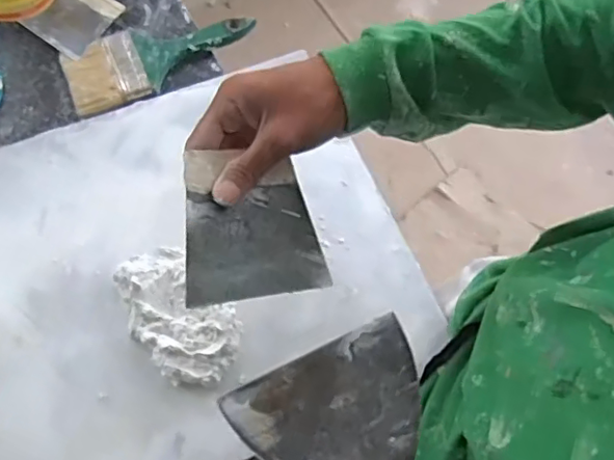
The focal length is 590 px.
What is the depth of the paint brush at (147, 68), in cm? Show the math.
Opposite edges: (67, 84), (255, 22)
Physical span parallel to the image plane ≈ 24.4 cm
Apparent span = √((255 - 67)² + (84 - 22)²) = 198 px
Depth = focal length × physical span / apparent span = 590 × 24.4 / 198 = 72.7 cm
